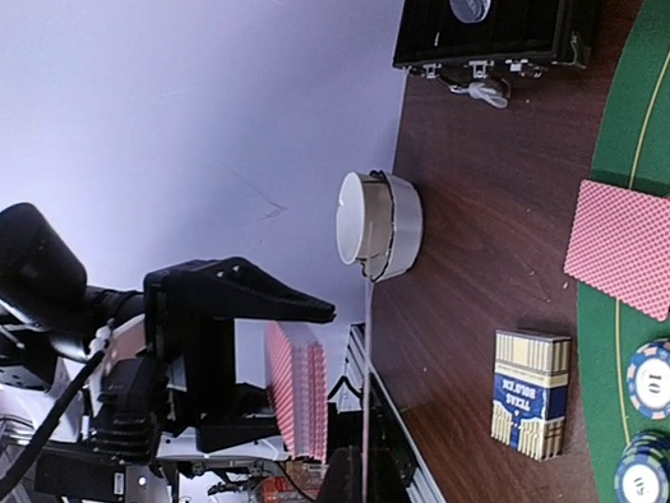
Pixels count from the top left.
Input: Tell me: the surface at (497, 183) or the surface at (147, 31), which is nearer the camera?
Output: The surface at (497, 183)
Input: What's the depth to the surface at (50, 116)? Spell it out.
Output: Twenty-one inches
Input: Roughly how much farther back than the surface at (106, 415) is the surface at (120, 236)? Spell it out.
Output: Nineteen inches
